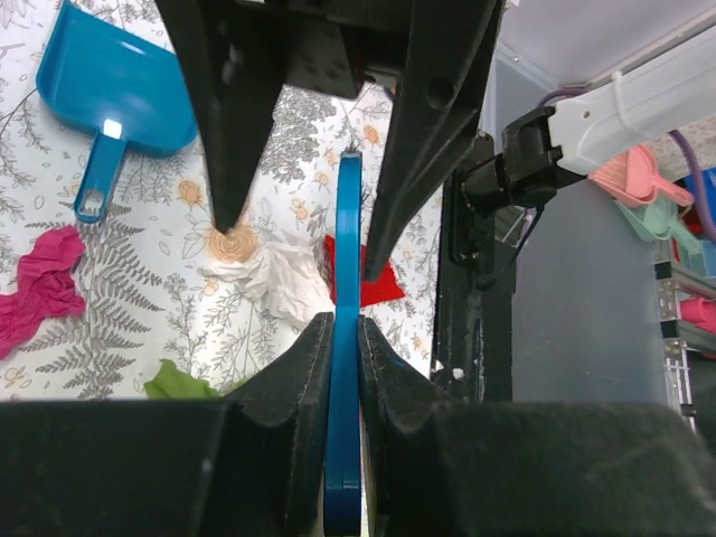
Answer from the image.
Operator: The spot at <656, 263> — depth in meters?
Robot: 0.788
Operator: depth check: the blue dustpan at pixel <118, 101> vs the small blue hand brush at pixel <348, 257>, which is farther
Robot: blue dustpan
Operator: Do you think the spot at <187, 347> or the spot at <350, 309> is closer to the camera?
Robot: spot at <350, 309>
Operator: What's the range from the camera to the spot at <275, 490> in meters?
Robot: 0.056
